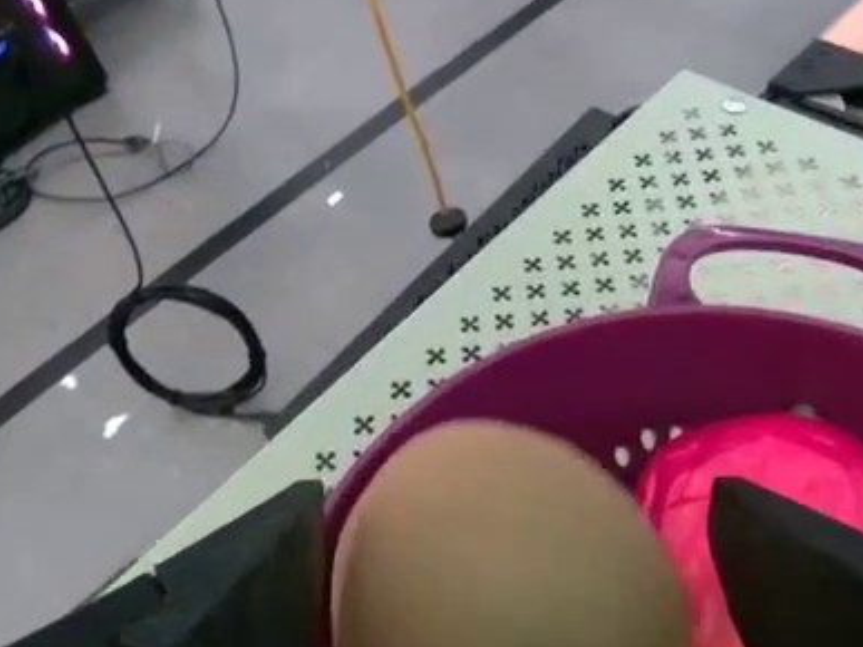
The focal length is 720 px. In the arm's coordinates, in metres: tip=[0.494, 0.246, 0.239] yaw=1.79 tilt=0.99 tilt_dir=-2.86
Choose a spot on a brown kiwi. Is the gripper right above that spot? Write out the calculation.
Brown kiwi: pixel (496, 594)
Spot straight below the gripper: (513, 503)
Offset right in the image ~ -0.003 m
Offset up in the image ~ -0.016 m
Image right, in the arm's axes = (cos(yaw), sin(yaw)) = (cos(1.79), sin(1.79)) = (-0.217, 0.976)
Image up, in the arm's axes = (-sin(yaw), cos(yaw)) = (-0.976, -0.217)
Move = offset right * image right + offset up * image up = -0.003 * (-0.217, 0.976) + (-0.016) * (-0.976, -0.217) = (0.016, 0.001) m
Target = tip + move = (0.494, 0.246) + (0.016, 0.001) = (0.510, 0.247) m
Distance to move = sqrt(0.016**2 + 0.001**2) = 0.016 m
Lined up (within 0.02 m)? 0.016 < 0.02, so yes
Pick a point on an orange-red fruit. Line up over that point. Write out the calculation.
Orange-red fruit: pixel (817, 465)
Spot straight below the gripper: (513, 503)
Offset right in the image ~ 0.054 m
Offset up in the image ~ 0.013 m
Image right, in the arm's axes = (cos(yaw), sin(yaw)) = (cos(1.79), sin(1.79)) = (-0.217, 0.976)
Image up, in the arm's axes = (-sin(yaw), cos(yaw)) = (-0.976, -0.217)
Move = offset right * image right + offset up * image up = 0.054 * (-0.217, 0.976) + 0.013 * (-0.976, -0.217) = (-0.024, 0.050) m
Target = tip + move = (0.494, 0.246) + (-0.024, 0.050) = (0.470, 0.296) m
Distance to move = sqrt((-0.024)**2 + 0.050**2) = 0.055 m
Already lined up (within 0.02 m)? 0.055 >= 0.02, so no
